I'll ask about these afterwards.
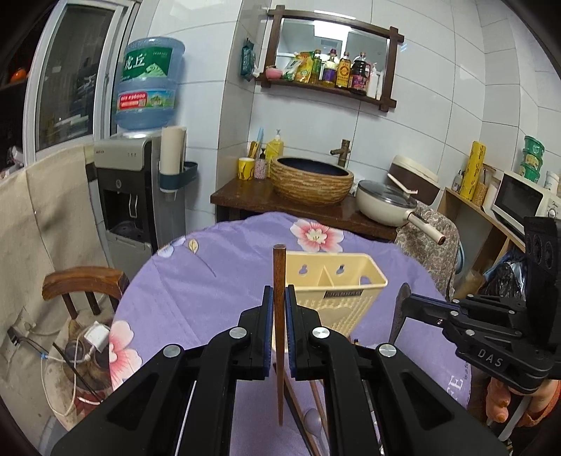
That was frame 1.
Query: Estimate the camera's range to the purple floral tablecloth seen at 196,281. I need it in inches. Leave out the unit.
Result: 16.5
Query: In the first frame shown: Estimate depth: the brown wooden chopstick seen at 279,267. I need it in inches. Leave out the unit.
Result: 4.7
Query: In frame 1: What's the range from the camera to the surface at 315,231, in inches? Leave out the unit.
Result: 25.4
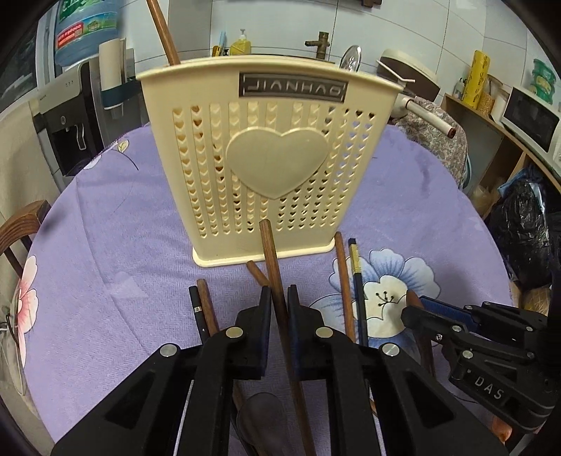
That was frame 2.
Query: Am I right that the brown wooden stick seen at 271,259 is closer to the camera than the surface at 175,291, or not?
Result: Yes
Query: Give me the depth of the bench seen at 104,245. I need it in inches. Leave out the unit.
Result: 6.9
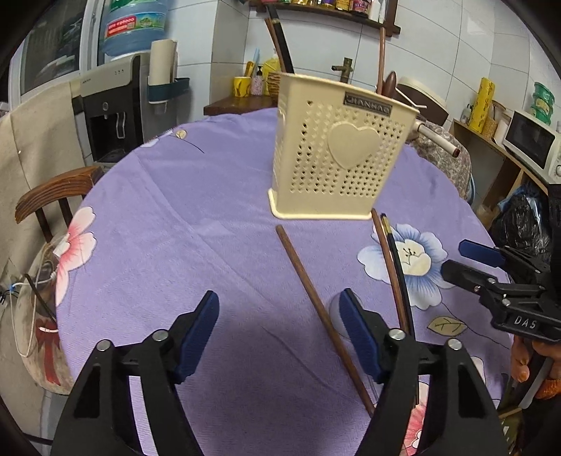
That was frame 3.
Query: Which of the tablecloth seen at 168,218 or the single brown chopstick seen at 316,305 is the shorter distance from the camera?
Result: single brown chopstick
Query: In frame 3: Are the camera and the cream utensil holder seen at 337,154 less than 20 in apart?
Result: Yes
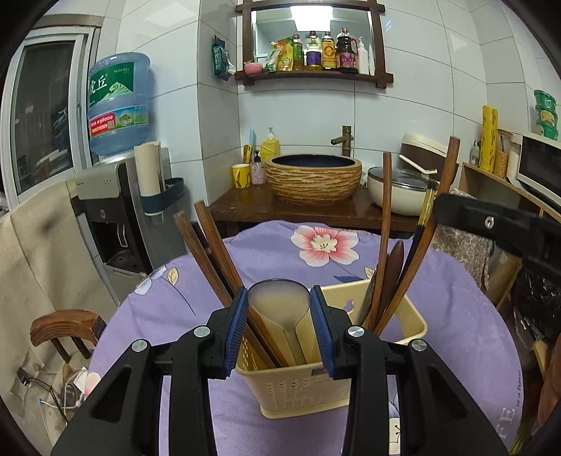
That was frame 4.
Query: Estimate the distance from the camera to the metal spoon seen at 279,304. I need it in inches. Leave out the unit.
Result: 4.8
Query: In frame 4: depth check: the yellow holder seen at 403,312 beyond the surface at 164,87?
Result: No
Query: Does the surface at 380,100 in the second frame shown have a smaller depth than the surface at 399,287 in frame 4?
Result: Yes
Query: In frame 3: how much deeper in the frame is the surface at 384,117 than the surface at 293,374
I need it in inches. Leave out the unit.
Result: 1.5
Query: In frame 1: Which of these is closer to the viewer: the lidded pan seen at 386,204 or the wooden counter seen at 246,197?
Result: lidded pan
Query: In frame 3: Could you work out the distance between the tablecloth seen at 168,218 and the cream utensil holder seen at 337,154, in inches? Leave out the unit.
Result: 7.6
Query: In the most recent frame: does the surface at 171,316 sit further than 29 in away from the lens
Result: No
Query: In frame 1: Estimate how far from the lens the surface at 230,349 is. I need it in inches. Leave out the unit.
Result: 2.7
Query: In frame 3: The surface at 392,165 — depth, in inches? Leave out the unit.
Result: 8.3
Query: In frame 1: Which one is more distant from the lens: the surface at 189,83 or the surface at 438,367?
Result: surface at 189,83
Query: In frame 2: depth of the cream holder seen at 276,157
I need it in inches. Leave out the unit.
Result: 4.4
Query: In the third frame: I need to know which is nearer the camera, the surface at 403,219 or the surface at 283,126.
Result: surface at 283,126
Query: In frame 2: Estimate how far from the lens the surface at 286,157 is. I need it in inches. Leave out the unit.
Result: 4.5
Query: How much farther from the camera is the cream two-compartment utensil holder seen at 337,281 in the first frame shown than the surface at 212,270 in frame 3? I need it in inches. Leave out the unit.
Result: 5.7
